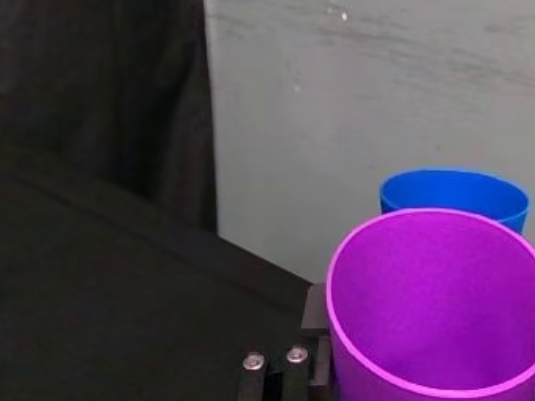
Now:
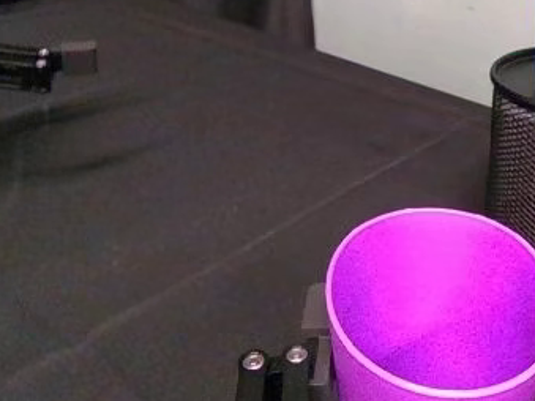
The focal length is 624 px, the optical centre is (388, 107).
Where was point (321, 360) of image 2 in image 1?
on the gripper
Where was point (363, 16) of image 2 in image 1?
[265, 164]
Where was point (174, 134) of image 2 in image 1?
[13, 359]
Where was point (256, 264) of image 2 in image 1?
out of view
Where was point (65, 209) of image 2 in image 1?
out of view
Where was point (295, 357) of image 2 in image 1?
on the gripper
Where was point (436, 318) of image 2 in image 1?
moved
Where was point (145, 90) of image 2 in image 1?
out of view
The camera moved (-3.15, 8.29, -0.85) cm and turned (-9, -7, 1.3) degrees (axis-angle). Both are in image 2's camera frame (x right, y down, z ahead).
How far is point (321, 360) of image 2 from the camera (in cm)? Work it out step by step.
Same point in image 1: it moves with the camera, so can't triangulate
Depth by eye: about 14.0 cm
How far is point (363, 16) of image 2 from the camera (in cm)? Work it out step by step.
Same point in image 1: (265, 164)
Lens distortion: small
Without the rotation = (265, 164) rotated by (9, 7, -1.3) degrees = (343, 67)
Parallax in y = 67 - 16 = 51 px
Pixels from centre = 67 - 107 = -40 px
Depth = (focal length * move down - pixels from centre * move ahead) / parallax = (624 * 8.29 - (-40) * (-0.85)) / 51 = (5172.96 - 34) / 51 = 5138.96 / 51 = 100.8 cm
